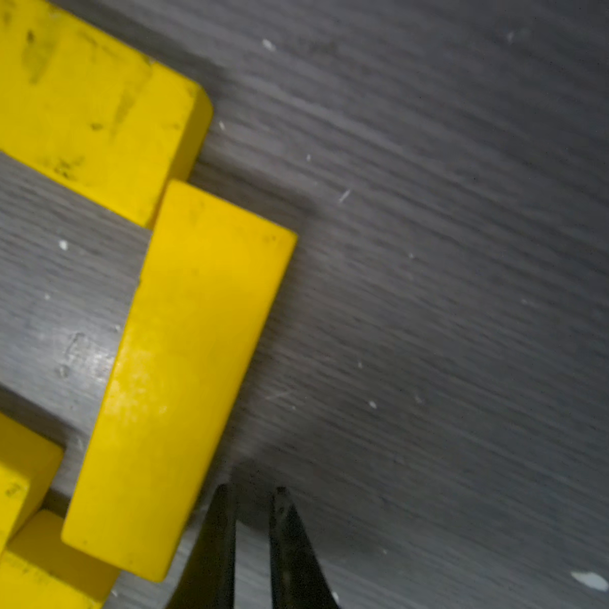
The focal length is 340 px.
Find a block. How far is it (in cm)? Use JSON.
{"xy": [217, 255], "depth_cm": 7.4}
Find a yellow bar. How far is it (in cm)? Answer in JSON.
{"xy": [4, 66], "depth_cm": 7.0}
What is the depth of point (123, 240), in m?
0.09
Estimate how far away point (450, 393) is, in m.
0.09
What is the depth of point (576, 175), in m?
0.08
